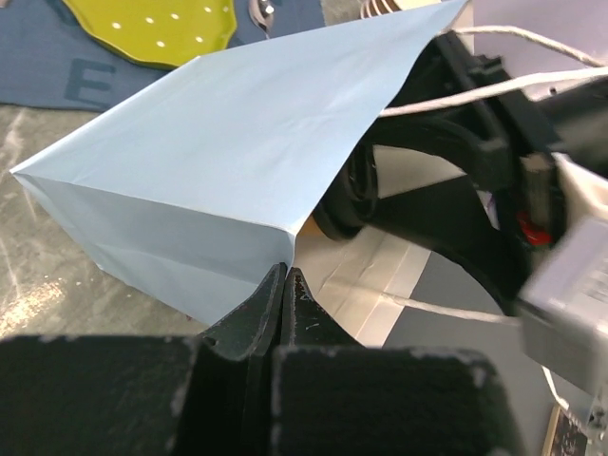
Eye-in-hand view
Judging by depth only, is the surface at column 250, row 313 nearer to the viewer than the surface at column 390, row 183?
yes
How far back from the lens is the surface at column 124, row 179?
19.4 cm
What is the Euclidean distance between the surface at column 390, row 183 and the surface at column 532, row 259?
11.8 cm
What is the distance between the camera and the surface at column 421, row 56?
18.7 cm
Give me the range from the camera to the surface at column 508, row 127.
15.4 cm
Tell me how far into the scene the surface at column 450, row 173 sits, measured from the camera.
25.1 cm
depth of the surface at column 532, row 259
16.1 cm
